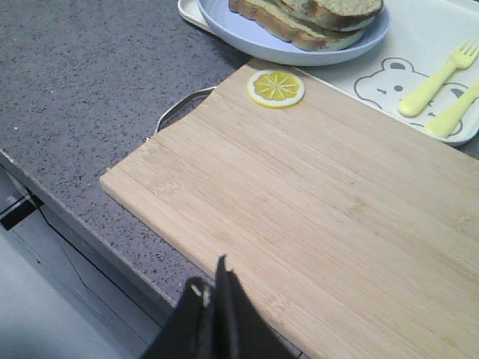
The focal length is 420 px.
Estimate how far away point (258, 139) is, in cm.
39.2
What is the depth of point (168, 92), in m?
0.454
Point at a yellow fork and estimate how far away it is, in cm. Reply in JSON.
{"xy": [463, 57], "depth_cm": 47.5}
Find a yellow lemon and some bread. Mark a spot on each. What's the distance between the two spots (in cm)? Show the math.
Yellow lemon: at (272, 88), depth ≈ 42.8 cm
Bread: at (331, 14), depth ≈ 42.9 cm
Offset across the image ≈ 9.5 cm
Depth offset = 42.9 - 42.8 = 0.1 cm
Distance = √(offset across the image² + depth offset²) = √(9.5² + 0.1²) = 9.5 cm
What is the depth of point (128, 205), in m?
0.356
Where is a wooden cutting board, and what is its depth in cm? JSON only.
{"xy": [340, 213], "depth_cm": 34.4}
